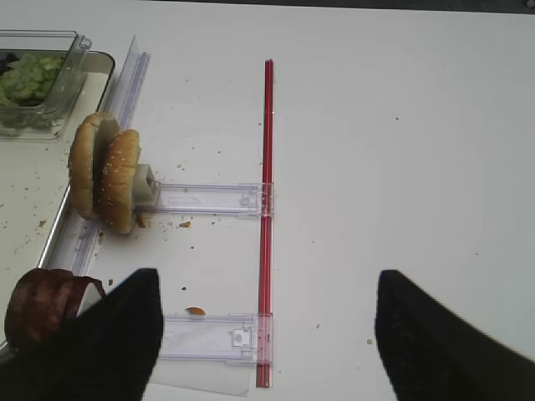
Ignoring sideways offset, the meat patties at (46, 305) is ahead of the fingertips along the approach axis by 12.6 centimeters.
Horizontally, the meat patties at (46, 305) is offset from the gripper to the left.
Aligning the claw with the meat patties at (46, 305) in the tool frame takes 14.6 centimeters left and 9.7 centimeters down.
